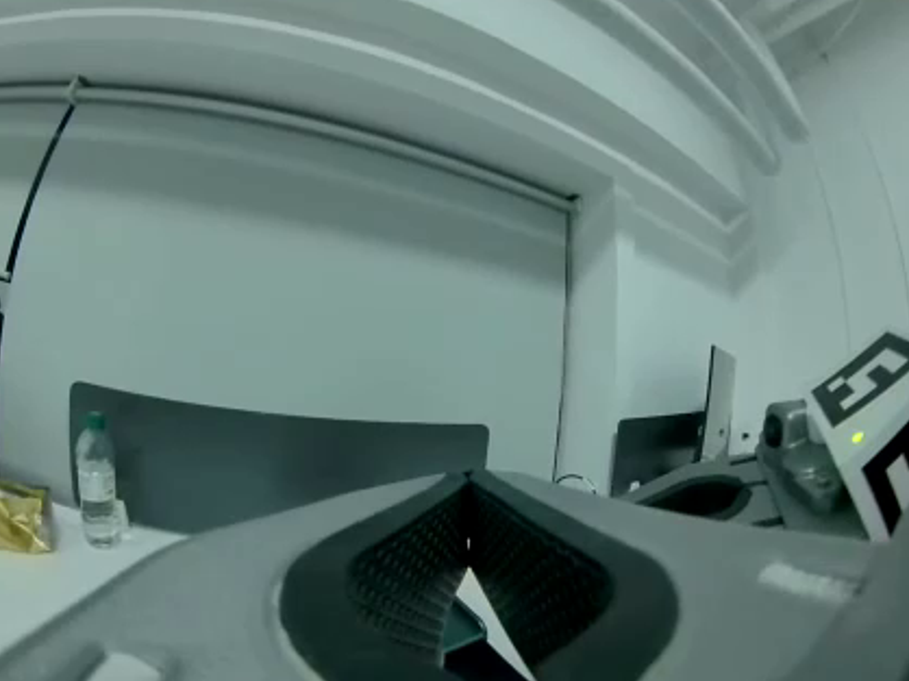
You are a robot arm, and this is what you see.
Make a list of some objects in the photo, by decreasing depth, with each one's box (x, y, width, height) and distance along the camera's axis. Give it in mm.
1. black computer monitor: [611, 411, 94, 85]; 919 mm
2. gray desk divider: [70, 383, 419, 150]; 585 mm

